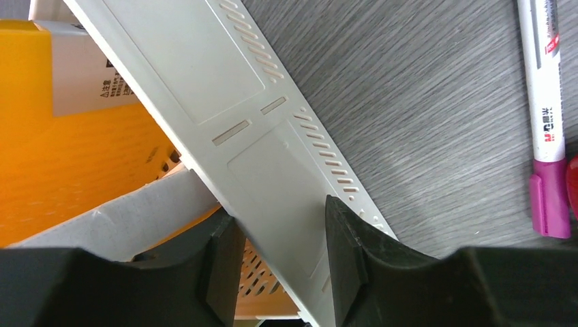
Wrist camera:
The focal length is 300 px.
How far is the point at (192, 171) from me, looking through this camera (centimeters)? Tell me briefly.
Maybe 11.3 cm.
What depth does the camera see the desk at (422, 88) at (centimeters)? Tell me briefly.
Depth: 14.2 cm.
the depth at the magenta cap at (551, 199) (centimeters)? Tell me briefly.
Roughly 12.8 cm from the viewpoint.
